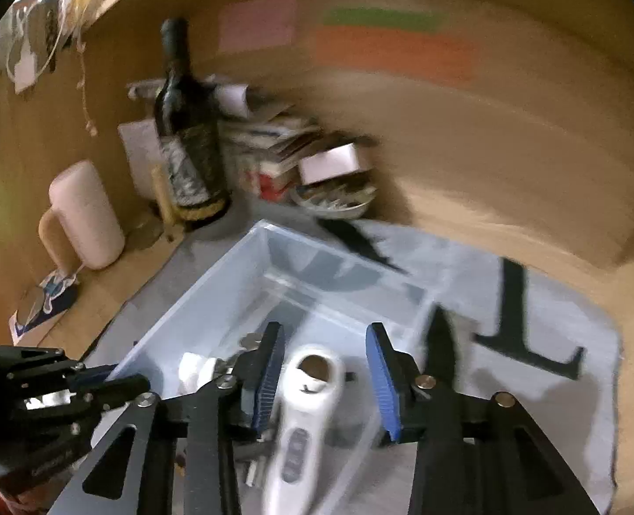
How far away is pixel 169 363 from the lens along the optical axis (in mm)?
182

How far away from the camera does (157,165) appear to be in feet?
1.107

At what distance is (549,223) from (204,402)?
1.400ft

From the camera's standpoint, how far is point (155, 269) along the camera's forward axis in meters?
0.323

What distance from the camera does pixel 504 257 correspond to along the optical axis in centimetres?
31.0

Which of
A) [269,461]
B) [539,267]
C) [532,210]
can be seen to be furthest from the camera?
[539,267]

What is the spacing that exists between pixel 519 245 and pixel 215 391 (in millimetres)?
419

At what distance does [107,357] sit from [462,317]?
389 millimetres

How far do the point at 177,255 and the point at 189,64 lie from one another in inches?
9.03

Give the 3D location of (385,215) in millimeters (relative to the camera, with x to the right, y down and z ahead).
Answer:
(106, -66, 410)

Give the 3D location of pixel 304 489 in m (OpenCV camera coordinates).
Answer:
(-0.010, 0.156, 0.133)

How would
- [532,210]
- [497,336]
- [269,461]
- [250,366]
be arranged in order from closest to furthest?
[250,366] < [269,461] < [497,336] < [532,210]

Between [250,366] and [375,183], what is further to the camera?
[375,183]

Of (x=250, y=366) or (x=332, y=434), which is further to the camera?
(x=332, y=434)

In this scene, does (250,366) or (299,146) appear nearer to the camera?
(250,366)

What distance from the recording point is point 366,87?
11.99 inches

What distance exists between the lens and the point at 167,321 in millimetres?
170

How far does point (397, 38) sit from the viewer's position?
0.241m

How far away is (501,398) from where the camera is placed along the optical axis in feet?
0.190

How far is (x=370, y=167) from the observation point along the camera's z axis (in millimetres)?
376

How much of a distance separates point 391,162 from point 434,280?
177mm

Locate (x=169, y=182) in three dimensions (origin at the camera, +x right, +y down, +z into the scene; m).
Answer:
(-0.179, -0.092, 0.285)

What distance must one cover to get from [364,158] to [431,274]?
17.6 centimetres
